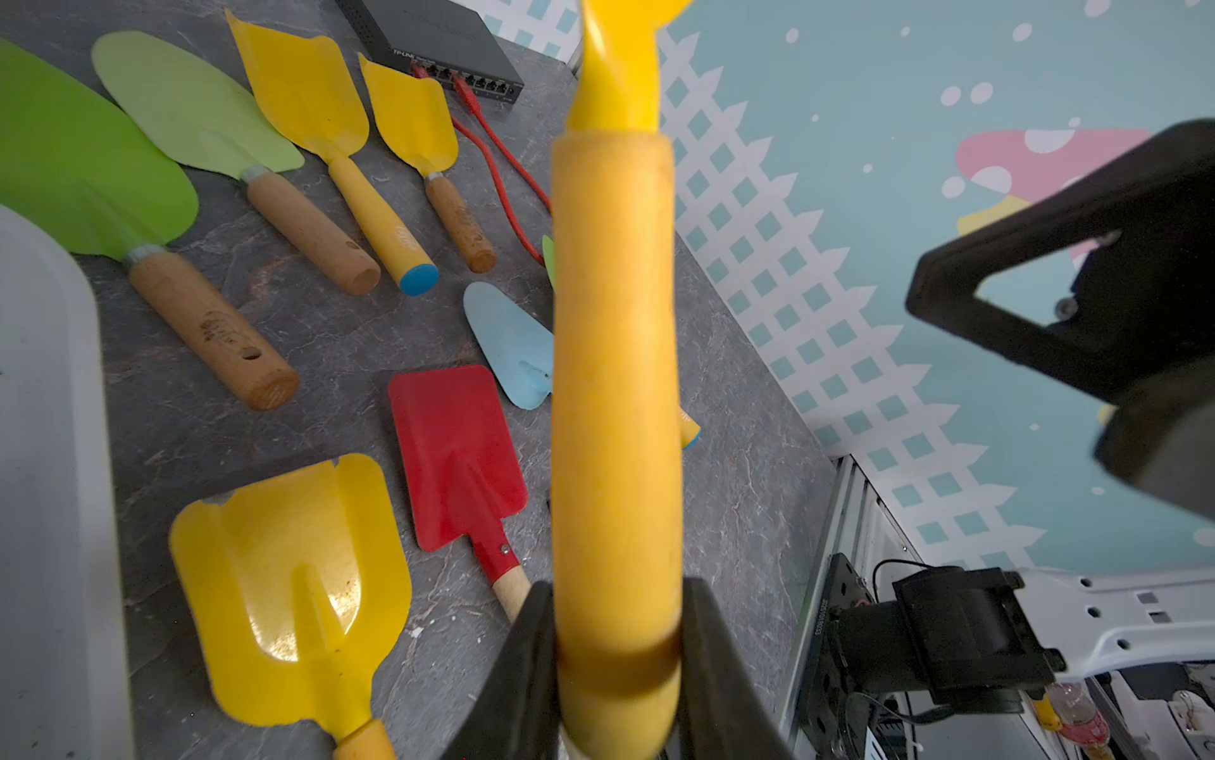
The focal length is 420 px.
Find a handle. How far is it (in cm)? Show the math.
Pixel: (614, 394)
Edge pixels: (552, 444), (678, 444)
Span in the image = 678 − 552 = 126 px
Real span ≈ 2.1 cm
Distance = focal length × real span / span in the image = 420 × 2.1 / 126 = 7.0 cm
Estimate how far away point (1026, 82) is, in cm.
46.0
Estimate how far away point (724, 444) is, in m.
0.446
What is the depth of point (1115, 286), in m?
0.107
